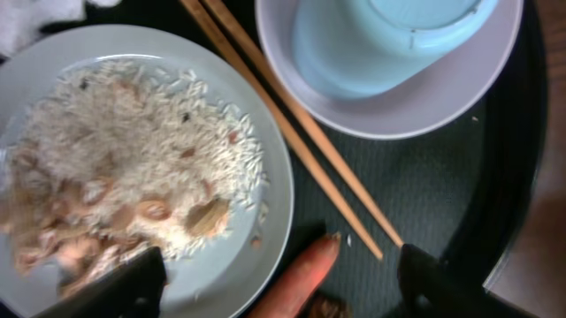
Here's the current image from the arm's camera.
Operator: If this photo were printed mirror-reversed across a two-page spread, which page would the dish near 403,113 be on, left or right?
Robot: Left.
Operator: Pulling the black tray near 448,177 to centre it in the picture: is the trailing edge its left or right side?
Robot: Right.
